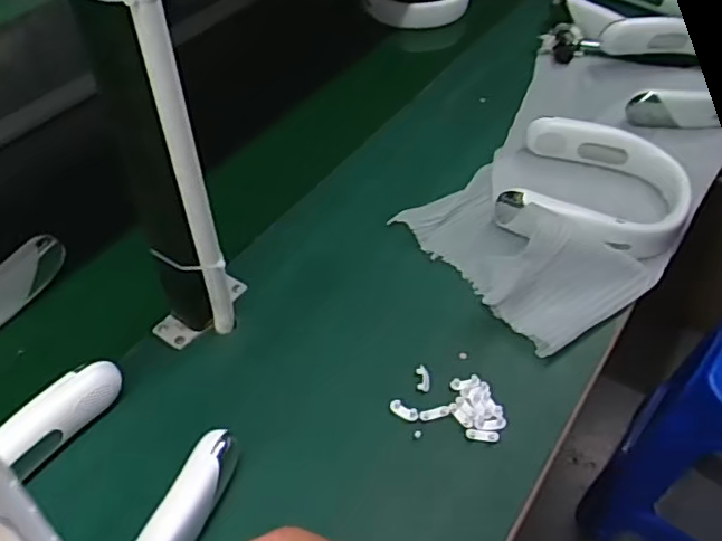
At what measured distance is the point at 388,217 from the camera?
30.29 inches

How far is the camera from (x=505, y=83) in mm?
927

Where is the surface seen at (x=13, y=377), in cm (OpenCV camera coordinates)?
(-35.3, 10.9, 67.2)

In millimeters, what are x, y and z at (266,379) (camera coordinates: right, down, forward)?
(-96, 111, 671)

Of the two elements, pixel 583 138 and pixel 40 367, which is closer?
pixel 40 367

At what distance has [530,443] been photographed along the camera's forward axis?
0.587m

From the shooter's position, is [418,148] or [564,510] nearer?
[418,148]

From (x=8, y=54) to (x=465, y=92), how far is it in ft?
6.099

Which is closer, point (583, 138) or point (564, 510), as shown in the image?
point (583, 138)

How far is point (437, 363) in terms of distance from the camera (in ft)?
2.118

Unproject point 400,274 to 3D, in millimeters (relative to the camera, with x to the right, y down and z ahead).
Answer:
(44, 4, 738)

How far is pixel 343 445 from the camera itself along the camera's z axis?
623 millimetres

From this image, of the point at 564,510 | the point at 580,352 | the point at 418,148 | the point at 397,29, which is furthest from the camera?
the point at 564,510

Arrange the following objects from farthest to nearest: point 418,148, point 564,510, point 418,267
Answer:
point 564,510
point 418,148
point 418,267

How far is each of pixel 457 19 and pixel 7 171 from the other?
716 mm

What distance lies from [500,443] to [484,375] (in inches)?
2.93

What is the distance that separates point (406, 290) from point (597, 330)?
0.201 meters

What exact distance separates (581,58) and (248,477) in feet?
2.369

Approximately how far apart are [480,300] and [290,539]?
367 millimetres

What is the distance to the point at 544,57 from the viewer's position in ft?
3.179

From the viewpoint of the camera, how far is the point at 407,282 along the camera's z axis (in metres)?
0.730

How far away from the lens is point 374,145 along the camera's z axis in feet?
2.774

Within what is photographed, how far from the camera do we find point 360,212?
30.49 inches
